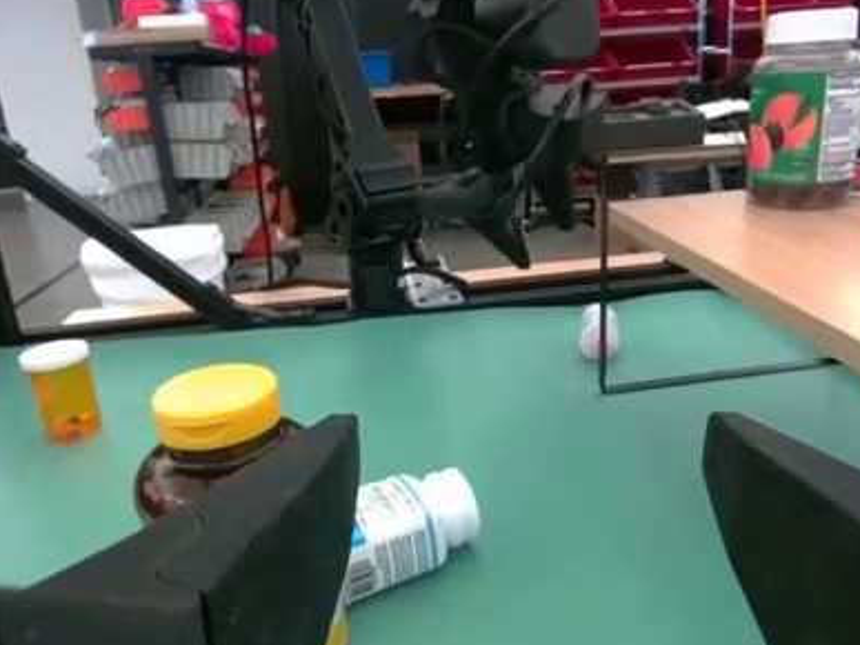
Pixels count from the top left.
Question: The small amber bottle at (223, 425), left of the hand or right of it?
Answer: left

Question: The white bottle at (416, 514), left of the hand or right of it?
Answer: left

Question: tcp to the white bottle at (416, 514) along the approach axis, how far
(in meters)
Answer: 0.20

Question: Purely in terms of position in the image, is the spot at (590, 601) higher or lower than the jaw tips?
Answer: lower

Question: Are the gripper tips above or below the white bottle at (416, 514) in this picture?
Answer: above

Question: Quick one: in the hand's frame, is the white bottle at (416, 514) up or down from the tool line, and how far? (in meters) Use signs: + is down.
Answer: 0.16

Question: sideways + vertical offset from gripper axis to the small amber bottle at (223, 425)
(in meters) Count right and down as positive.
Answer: [-0.10, 0.07]

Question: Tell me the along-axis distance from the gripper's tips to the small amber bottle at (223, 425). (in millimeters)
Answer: 129

